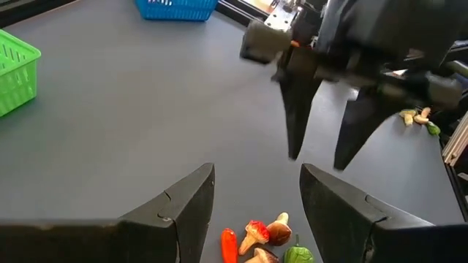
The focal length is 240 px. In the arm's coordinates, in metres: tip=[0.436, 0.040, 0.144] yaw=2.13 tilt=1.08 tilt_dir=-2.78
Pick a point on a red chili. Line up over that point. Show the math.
Red chili: at (228, 234)
Spot straight below the gripper: (194, 253)
Error right in the image ≈ 0.029 m
Error up in the image ≈ 0.016 m
Image right, in the arm's axes = (cos(yaw), sin(yaw)) = (cos(2.13), sin(2.13)) = (-0.531, 0.848)
Image up, in the arm's axes = (-sin(yaw), cos(yaw)) = (-0.848, -0.531)
Move = error right * image right + error up * image up = 0.029 * (-0.531, 0.848) + 0.016 * (-0.848, -0.531) = (-0.029, 0.016) m
Target = tip + move = (0.436, 0.040) + (-0.029, 0.016) = (0.407, 0.056) m
Length of the move = sqrt((-0.029)^2 + 0.016^2) = 0.033 m
Lined up before moving (within 0.02 m)? 0.033 >= 0.02, so no
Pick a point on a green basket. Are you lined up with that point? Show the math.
Green basket: at (20, 55)
Spot straight below the gripper: (194, 253)
Error right in the image ≈ -0.198 m
Error up in the image ≈ 0.150 m
Image right, in the arm's axes = (cos(yaw), sin(yaw)) = (cos(2.13), sin(2.13)) = (-0.531, 0.848)
Image up, in the arm's axes = (-sin(yaw), cos(yaw)) = (-0.848, -0.531)
Move = error right * image right + error up * image up = -0.198 * (-0.531, 0.848) + 0.150 * (-0.848, -0.531) = (-0.022, -0.248) m
Target = tip + move = (0.436, 0.040) + (-0.022, -0.248) = (0.414, -0.208) m
Length of the move = sqrt((-0.022)^2 + (-0.248)^2) = 0.249 m
Lined up (within 0.02 m)? 0.249 >= 0.02, so no
